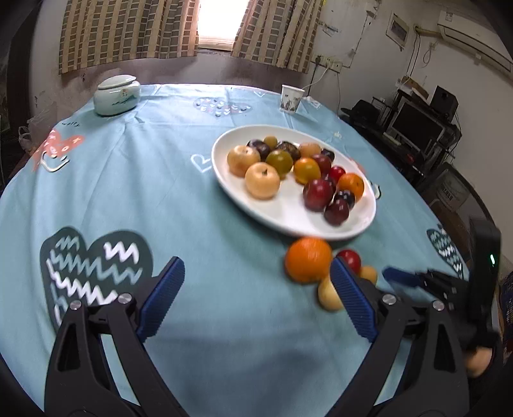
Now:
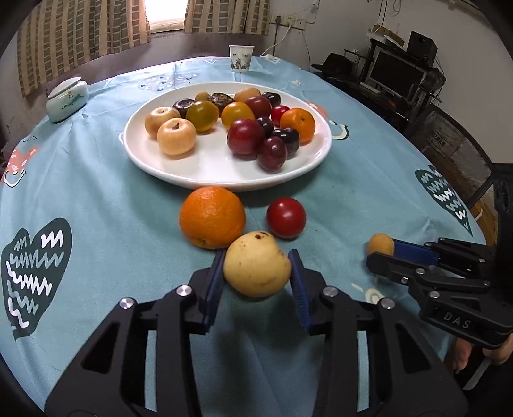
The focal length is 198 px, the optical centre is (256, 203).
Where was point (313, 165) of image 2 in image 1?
[365, 227]
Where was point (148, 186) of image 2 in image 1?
[238, 220]
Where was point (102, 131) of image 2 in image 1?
[167, 145]
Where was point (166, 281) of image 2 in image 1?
[265, 306]
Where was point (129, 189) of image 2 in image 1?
[217, 220]
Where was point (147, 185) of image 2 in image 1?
[236, 220]
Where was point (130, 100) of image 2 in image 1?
[189, 118]
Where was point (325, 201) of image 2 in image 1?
[367, 252]
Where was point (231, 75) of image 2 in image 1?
[282, 116]
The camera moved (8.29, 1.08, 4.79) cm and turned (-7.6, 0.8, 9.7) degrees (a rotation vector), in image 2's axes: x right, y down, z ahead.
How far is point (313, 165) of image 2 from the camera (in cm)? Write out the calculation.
In image 1: (365, 227)
Lens distortion: too large to triangulate
Estimated depth ≈ 16.7 cm
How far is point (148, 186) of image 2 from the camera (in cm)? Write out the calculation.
In image 1: (238, 220)
Lens distortion: too large to triangulate
Estimated depth ≈ 17.3 cm
